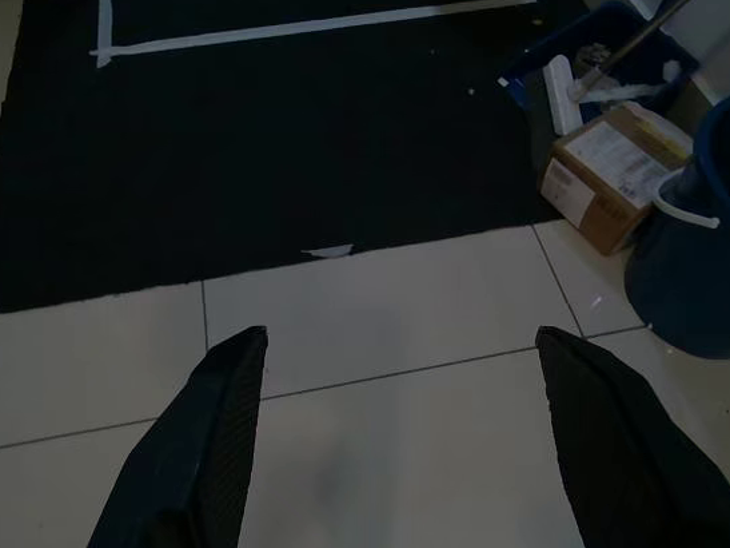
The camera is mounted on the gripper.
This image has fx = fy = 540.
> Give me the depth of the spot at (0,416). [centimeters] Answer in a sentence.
In this image, the depth of the spot at (0,416) is roughly 75.4 centimeters.
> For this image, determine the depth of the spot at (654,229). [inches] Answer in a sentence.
The spot at (654,229) lies at roughly 31.4 inches from the camera.
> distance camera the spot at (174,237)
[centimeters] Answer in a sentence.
Seen from the camera, the spot at (174,237) lies at a depth of 91.3 centimeters.
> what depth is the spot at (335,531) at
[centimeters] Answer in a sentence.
The distance between the lens and the spot at (335,531) is 68.2 centimeters.
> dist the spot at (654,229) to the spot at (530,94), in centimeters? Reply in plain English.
Straight-line distance, the spot at (654,229) to the spot at (530,94): 40.0 centimeters.
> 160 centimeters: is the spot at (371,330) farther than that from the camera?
No.
